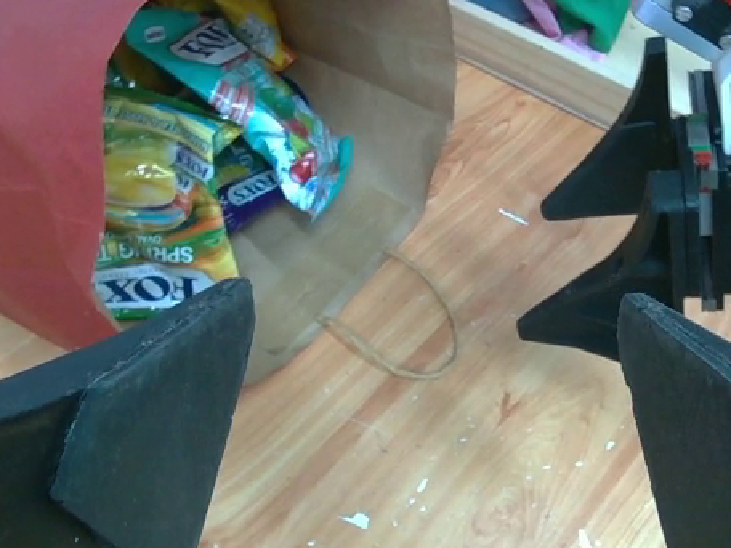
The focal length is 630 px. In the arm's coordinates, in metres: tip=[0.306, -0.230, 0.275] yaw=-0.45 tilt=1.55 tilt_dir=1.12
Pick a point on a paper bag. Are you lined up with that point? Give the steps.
Paper bag: pixel (15, 47)
Where the gripper would land if it went straight down: (380, 541)
Error right in the picture ~ -0.169 m
Error up in the picture ~ 0.128 m
Picture right, in the arm's axes = (cos(yaw), sin(yaw)) = (cos(-0.45), sin(-0.45)) = (0.900, -0.435)
Picture up, in the arm's axes = (-sin(yaw), cos(yaw)) = (0.435, 0.900)
Move = error right * picture right + error up * picture up = -0.169 * (0.900, -0.435) + 0.128 * (0.435, 0.900) = (-0.096, 0.189) m
Goal = tip + move = (0.306, -0.230) + (-0.096, 0.189) = (0.210, -0.041) m
Distance to move = sqrt((-0.096)**2 + 0.189**2) = 0.212 m
Lined up (within 0.02 m)? 0.212 >= 0.02, so no
